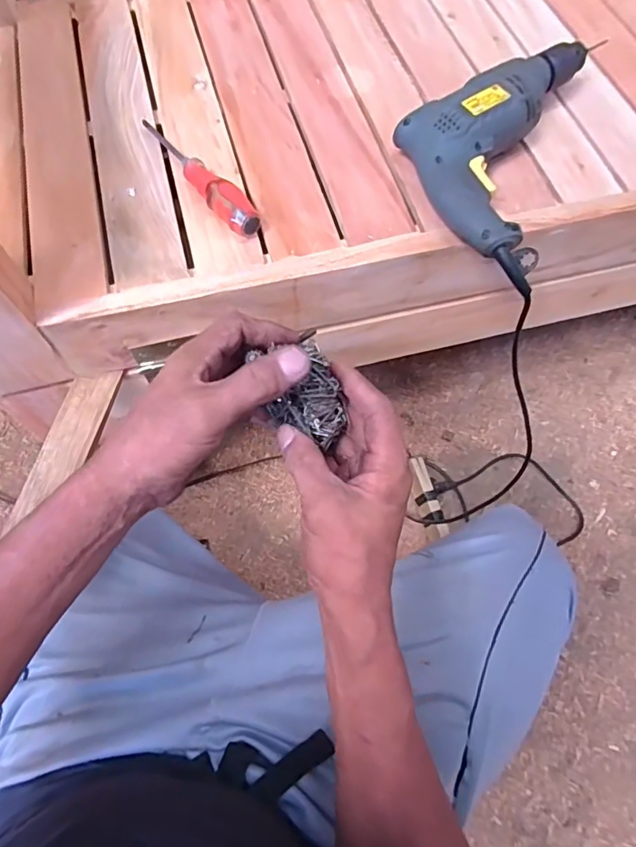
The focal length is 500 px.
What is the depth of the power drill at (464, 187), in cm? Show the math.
Edge pixels: (582, 43), (521, 294)
True size across the view ≈ 27.1 cm
Apparent size = √((582 - 521)² + (294 - 43)²) = 258 px
Distance from the camera = focal length · true size / apparent size = 500 · 27.1 / 258 = 52.5 cm
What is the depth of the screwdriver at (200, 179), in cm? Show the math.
Edge pixels: (145, 120), (258, 232)
True size across the view ≈ 17.1 cm
Apparent size = √((258 - 145)² + (232 - 120)²) = 159 px
Distance from the camera = focal length · true size / apparent size = 500 · 17.1 / 159 = 53.8 cm
